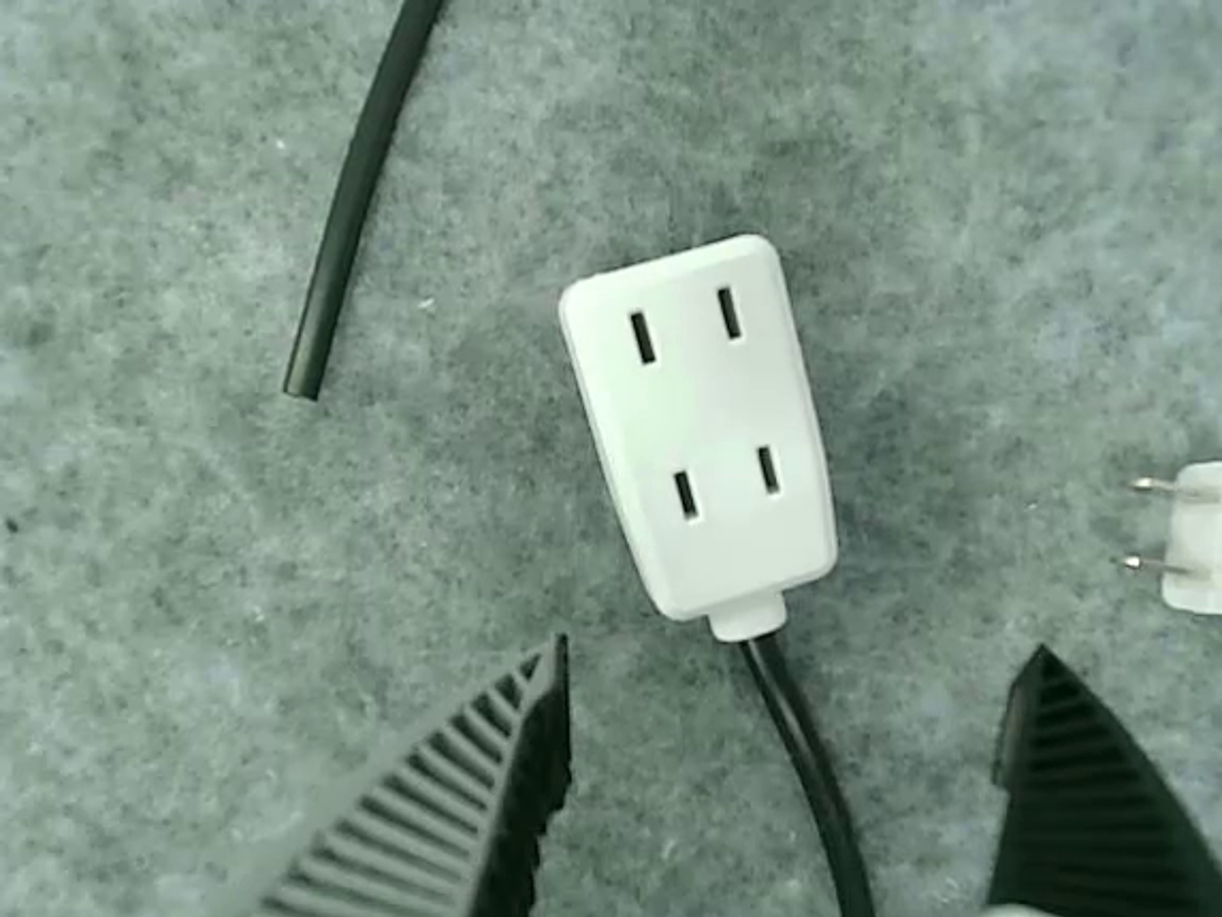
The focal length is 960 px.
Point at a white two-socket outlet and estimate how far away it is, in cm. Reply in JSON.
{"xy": [702, 438], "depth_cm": 13.0}
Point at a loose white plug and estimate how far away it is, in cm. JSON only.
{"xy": [1216, 538], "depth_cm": 15.6}
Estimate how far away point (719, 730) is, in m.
0.154
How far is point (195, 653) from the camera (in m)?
0.143
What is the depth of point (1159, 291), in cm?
16.1
